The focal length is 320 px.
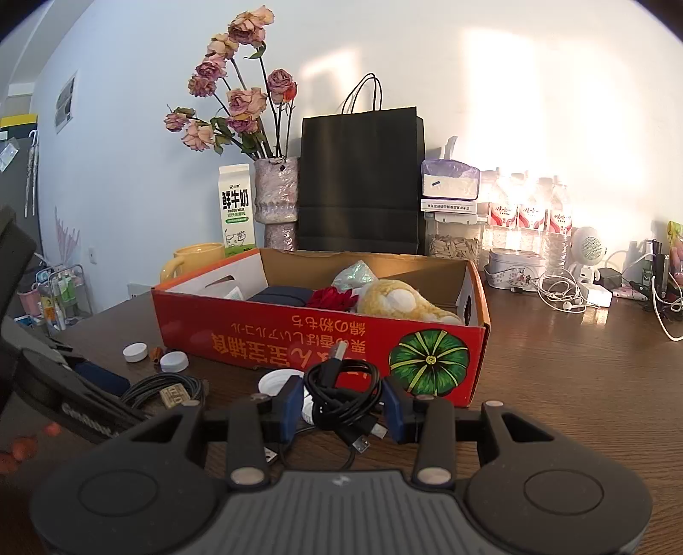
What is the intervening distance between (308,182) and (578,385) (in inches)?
23.53

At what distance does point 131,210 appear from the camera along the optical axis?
1049mm

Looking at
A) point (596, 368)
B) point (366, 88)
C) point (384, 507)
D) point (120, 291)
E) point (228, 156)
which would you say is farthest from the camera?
point (120, 291)

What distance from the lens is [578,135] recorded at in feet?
1.519

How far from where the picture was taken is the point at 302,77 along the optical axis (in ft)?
2.118

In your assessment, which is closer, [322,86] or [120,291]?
[322,86]

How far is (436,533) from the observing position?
1.58 inches

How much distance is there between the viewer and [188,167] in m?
0.871

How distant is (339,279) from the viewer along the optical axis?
1.353 feet

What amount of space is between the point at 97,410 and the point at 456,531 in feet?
0.513

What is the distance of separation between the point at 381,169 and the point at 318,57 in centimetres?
39.1

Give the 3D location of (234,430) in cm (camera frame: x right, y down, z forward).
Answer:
(-2.7, 3.1, 7.3)

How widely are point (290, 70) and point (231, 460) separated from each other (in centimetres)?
88.3

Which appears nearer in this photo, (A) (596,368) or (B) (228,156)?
(A) (596,368)

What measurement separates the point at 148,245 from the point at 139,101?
2.000 feet

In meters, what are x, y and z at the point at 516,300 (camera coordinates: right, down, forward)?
(0.285, -0.013, 0.464)

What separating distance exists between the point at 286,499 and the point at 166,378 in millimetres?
247

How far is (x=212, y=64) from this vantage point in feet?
1.459

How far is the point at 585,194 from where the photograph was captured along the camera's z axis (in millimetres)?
502

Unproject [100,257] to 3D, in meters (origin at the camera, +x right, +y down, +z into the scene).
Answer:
(-1.233, -0.259, 1.257)

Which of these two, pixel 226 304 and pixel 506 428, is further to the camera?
pixel 226 304

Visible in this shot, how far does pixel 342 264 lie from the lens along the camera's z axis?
0.462 meters

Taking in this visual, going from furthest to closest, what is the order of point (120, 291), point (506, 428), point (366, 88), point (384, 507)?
point (120, 291)
point (366, 88)
point (506, 428)
point (384, 507)
